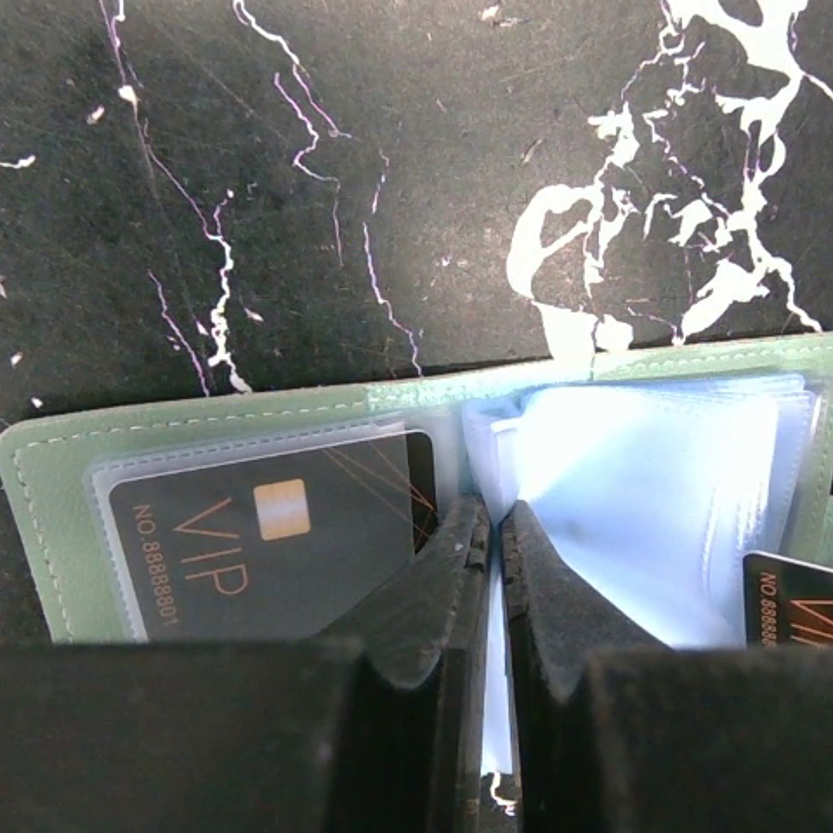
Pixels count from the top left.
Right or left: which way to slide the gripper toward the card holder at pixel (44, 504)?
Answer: Left
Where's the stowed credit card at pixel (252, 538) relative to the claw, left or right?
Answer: Left
